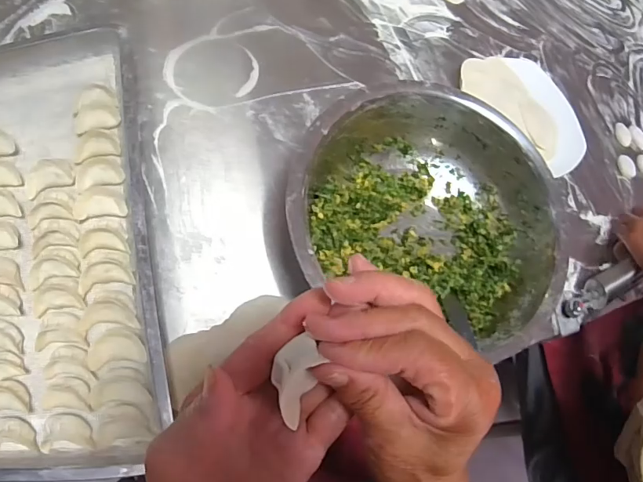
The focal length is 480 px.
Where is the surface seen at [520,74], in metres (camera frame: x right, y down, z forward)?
(0.284, -0.222, 0.603)

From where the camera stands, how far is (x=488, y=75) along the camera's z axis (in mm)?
585

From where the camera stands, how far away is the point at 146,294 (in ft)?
1.281

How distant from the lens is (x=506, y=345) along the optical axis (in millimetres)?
401

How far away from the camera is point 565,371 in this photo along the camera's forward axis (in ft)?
1.917

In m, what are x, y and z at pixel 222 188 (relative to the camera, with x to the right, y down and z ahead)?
(-0.103, -0.055, 0.493)

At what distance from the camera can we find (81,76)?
50.1 centimetres

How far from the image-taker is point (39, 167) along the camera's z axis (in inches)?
17.18

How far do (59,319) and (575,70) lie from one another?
79.2cm

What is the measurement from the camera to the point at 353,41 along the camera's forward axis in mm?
598

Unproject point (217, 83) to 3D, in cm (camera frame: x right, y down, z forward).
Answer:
(-12.0, -18.7, 53.8)

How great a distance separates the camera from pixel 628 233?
51.8 cm

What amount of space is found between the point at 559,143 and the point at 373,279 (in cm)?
48.2

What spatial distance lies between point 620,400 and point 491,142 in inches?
15.69

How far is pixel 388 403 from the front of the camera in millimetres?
218
